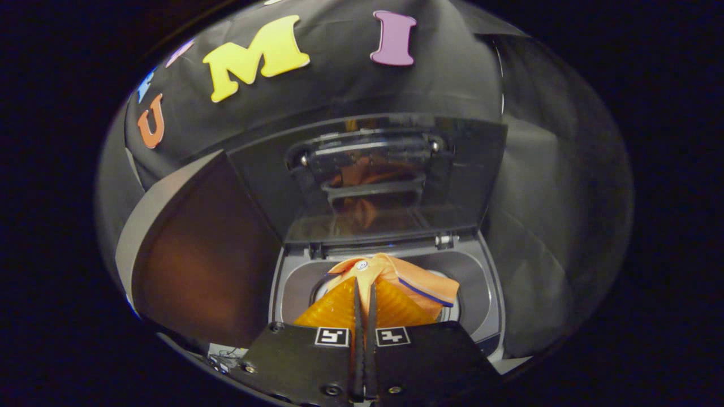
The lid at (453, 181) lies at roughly 8.8 inches from the camera.
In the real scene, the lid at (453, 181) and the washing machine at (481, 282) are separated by 7.6 inches, point to point.
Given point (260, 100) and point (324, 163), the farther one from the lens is point (260, 100).
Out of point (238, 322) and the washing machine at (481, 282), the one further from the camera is the washing machine at (481, 282).
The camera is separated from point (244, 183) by 8.3 inches.
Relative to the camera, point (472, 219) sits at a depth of 10.8 inches.
